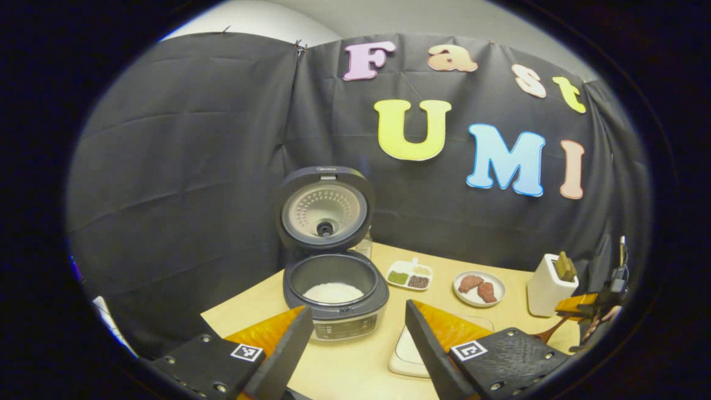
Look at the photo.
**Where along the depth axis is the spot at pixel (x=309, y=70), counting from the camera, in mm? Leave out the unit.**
941

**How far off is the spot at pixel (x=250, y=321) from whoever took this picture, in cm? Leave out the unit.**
39.9

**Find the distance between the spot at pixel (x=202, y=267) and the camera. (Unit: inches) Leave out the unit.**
27.7

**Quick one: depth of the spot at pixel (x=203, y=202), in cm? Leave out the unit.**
72.8

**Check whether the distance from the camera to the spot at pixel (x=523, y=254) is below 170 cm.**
Yes.

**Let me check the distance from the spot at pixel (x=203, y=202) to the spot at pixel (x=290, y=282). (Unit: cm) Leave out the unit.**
68.5

